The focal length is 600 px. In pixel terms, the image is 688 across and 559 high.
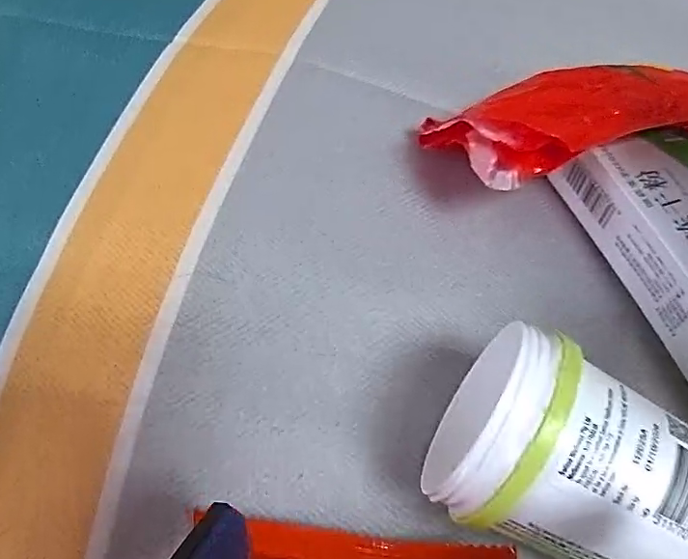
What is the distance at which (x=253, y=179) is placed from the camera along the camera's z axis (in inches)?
8.14

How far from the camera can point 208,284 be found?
185mm

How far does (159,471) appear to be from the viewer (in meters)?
0.155

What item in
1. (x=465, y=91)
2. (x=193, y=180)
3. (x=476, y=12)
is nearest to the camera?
(x=193, y=180)

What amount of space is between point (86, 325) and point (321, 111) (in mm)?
118

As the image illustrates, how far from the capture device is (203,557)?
0.091 m

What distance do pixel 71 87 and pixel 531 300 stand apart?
0.660 ft

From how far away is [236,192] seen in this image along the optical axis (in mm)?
203

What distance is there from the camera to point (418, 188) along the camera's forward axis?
0.216m

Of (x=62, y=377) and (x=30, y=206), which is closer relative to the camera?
(x=62, y=377)

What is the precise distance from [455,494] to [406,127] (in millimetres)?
150

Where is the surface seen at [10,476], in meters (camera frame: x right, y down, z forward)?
(-0.101, 0.052, 0.148)

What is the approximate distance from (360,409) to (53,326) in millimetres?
100

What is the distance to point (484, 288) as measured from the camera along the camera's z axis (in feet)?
0.652

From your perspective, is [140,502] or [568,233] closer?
[140,502]

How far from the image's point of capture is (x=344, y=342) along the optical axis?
182mm

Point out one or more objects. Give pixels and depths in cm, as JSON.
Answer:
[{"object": "tablecloth", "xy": [312, 268], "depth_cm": 19.3}]

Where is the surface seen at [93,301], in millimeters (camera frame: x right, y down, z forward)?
(-80, 5, 177)
